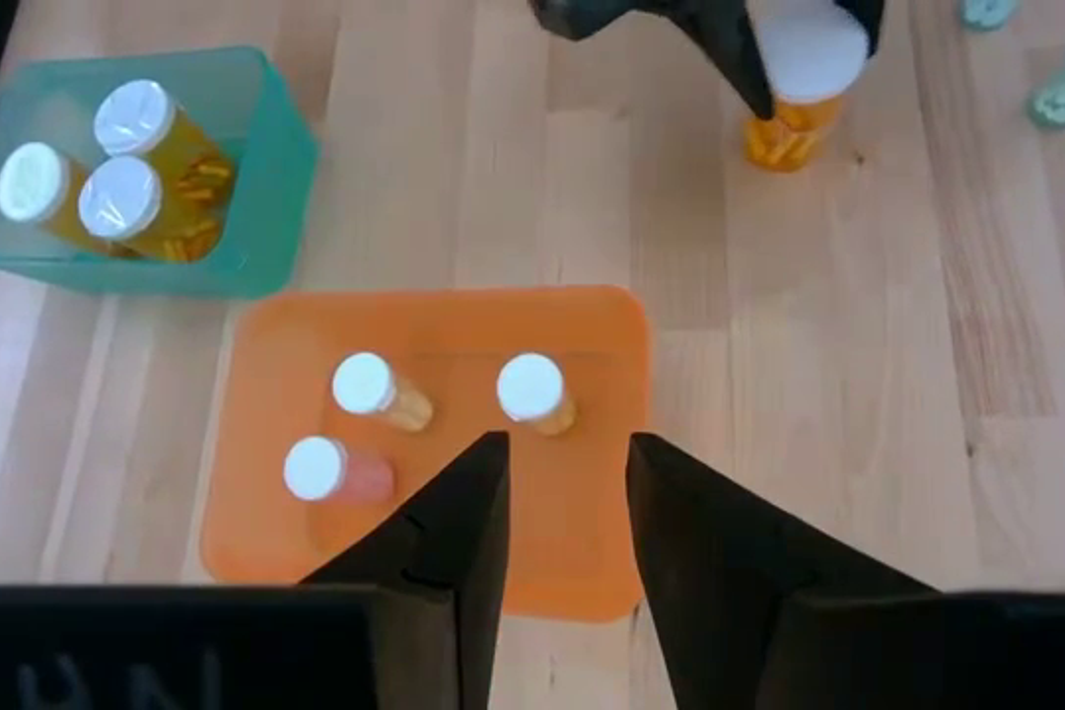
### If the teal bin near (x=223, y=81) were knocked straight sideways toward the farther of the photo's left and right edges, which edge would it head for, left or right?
right

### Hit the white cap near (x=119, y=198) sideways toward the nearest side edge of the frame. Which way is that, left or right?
left

